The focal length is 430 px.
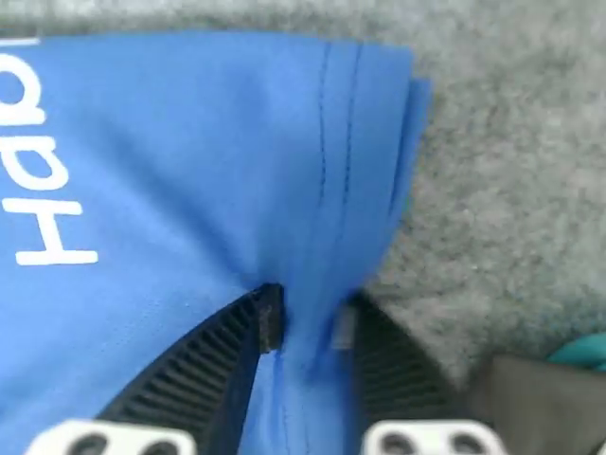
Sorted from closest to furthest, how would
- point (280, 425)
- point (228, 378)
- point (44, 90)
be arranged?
point (228, 378) < point (44, 90) < point (280, 425)

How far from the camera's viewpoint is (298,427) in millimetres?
144

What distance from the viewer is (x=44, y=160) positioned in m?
0.12

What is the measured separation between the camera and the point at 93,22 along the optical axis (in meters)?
0.11

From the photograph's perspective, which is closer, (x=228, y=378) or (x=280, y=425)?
(x=228, y=378)

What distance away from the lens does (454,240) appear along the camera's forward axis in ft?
0.44

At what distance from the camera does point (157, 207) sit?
12.3 cm

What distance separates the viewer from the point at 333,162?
0.384 feet

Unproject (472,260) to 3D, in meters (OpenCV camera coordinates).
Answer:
(0.051, 0.010, 0.137)

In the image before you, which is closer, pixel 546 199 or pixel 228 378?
pixel 228 378

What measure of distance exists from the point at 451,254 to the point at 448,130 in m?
0.04

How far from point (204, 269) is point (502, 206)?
92 millimetres

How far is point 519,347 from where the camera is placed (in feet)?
0.49

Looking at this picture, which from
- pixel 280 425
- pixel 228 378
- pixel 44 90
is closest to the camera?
pixel 228 378

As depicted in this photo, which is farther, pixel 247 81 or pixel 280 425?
pixel 280 425

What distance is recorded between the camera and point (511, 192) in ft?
0.42

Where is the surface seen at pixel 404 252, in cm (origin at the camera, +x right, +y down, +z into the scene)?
(3.0, 0.8, 13.7)

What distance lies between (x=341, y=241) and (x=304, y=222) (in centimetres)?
1.2

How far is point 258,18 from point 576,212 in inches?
4.24

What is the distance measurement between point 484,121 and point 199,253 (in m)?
0.09

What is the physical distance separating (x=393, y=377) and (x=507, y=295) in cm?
6.9

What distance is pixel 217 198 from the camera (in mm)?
124

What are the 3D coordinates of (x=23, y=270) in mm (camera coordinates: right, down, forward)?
(-87, 13, 129)
